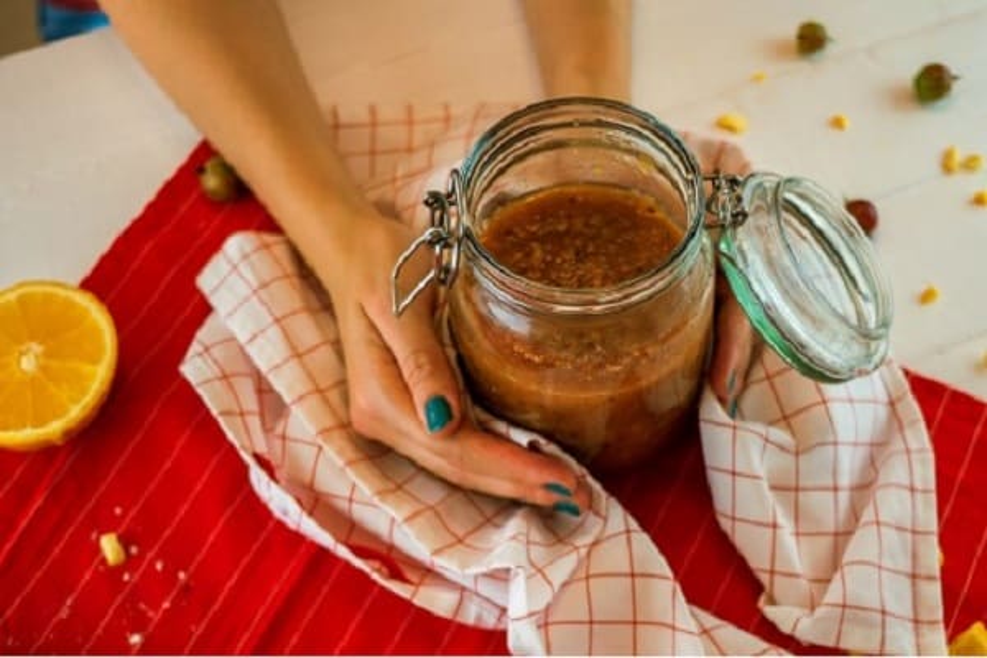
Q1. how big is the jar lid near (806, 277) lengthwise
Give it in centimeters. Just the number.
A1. 9.3

